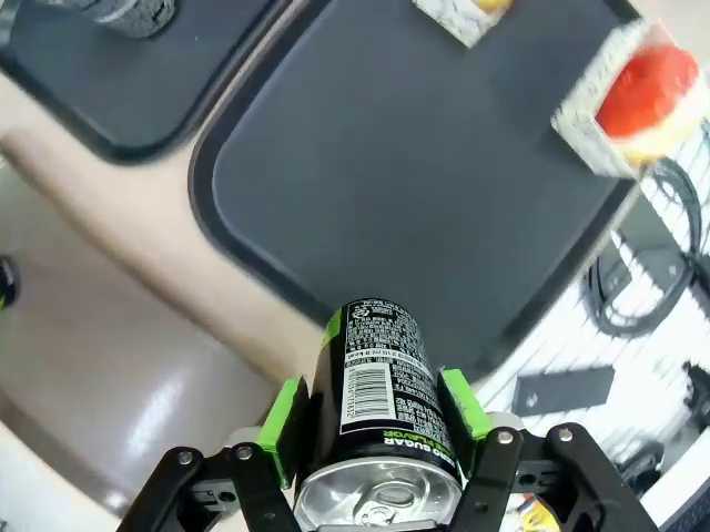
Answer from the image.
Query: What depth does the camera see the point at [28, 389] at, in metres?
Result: 0.306 metres
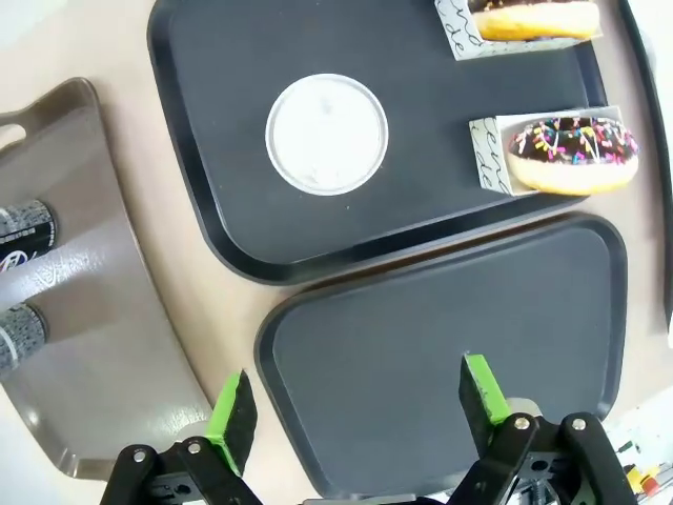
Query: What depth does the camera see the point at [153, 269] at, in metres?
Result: 0.289 metres
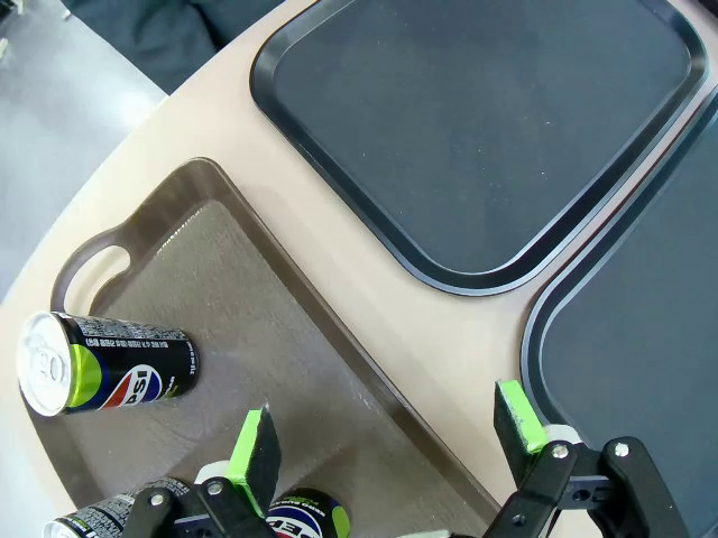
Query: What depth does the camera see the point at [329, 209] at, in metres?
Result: 0.260 metres
